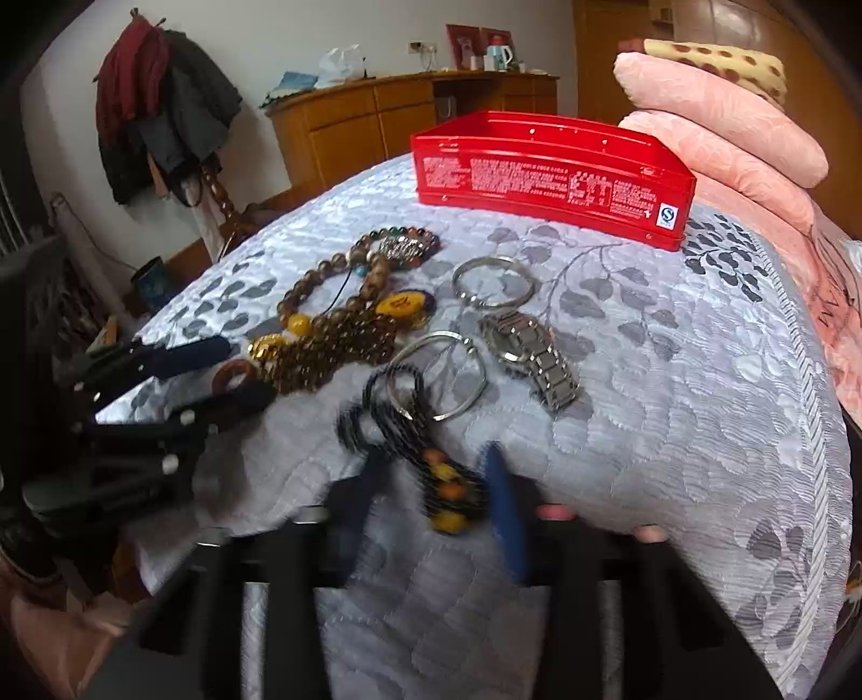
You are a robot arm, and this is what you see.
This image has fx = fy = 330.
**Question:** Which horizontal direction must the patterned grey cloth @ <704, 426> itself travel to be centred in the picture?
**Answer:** Left

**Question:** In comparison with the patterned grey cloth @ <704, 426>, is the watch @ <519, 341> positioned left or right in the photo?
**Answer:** Left

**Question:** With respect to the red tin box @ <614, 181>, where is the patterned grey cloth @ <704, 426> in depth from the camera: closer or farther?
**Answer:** Closer

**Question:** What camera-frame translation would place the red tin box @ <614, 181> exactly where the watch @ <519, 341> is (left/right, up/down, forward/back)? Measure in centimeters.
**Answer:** 9.9 cm left, 12.7 cm down, 5.2 cm back

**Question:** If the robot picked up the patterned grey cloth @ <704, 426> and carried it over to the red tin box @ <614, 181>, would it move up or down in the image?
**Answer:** Up

